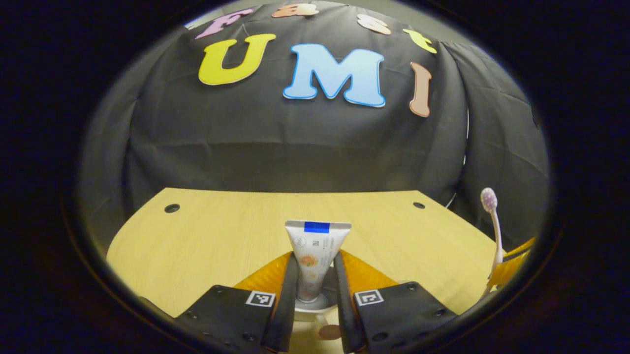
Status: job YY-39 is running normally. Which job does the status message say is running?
The job running is YY-39.
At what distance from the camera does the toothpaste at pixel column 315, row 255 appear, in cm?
Approximately 10.8cm.
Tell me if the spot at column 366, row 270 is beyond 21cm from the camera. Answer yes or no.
No.
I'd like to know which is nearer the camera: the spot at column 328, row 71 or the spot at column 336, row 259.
The spot at column 336, row 259.
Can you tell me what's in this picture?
A gripper with two dark jaws holds a pale tube over a light wooden table, with a toothbrush off to the right and colourful letters on a dark curtain behind.
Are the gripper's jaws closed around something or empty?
The jaws are closed around a tube.
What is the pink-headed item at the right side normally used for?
It is normally used for brushing teeth.
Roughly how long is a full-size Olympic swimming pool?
50 metres
